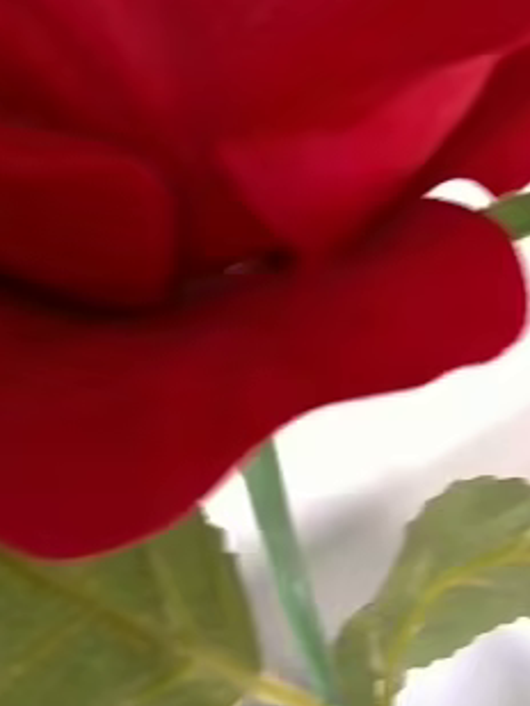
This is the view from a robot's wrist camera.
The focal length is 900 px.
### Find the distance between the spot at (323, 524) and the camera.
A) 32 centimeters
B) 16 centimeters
B) 16 centimeters

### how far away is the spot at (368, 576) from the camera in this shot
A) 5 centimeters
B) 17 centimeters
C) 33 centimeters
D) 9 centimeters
B) 17 centimeters

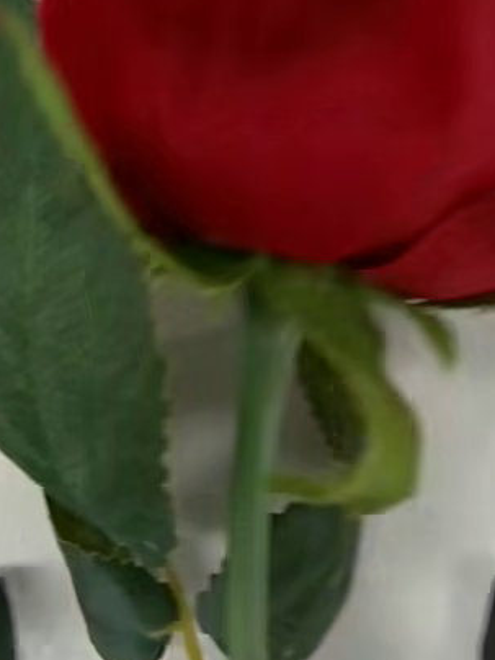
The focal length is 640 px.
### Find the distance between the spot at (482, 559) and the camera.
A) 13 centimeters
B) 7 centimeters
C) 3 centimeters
A) 13 centimeters

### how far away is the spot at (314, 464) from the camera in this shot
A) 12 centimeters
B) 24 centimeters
A) 12 centimeters

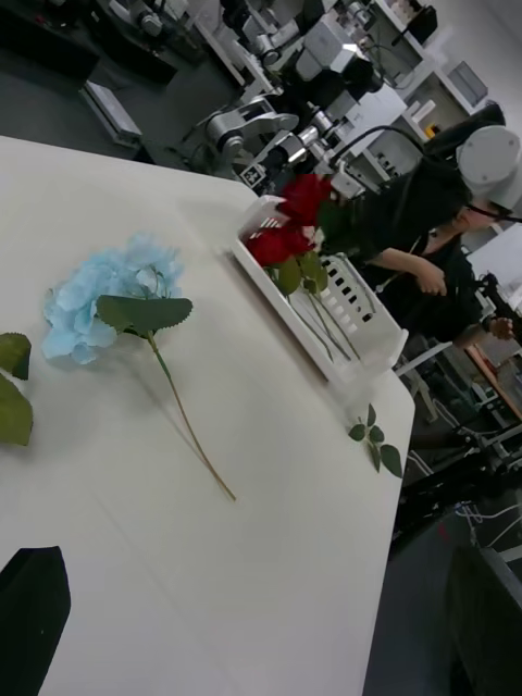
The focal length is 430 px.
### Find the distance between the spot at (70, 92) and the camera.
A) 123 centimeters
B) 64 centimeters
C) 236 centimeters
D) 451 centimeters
C) 236 centimeters

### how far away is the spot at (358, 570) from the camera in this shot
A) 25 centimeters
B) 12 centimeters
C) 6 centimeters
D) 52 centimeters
D) 52 centimeters

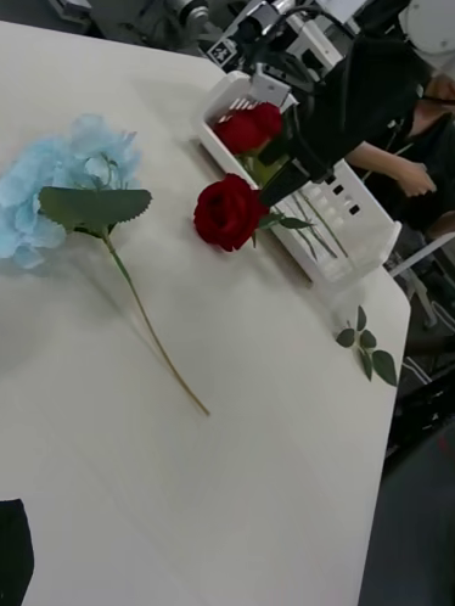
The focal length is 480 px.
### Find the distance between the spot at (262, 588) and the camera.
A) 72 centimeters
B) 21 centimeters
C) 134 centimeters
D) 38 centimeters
D) 38 centimeters

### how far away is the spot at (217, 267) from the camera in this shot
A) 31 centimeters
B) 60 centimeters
B) 60 centimeters

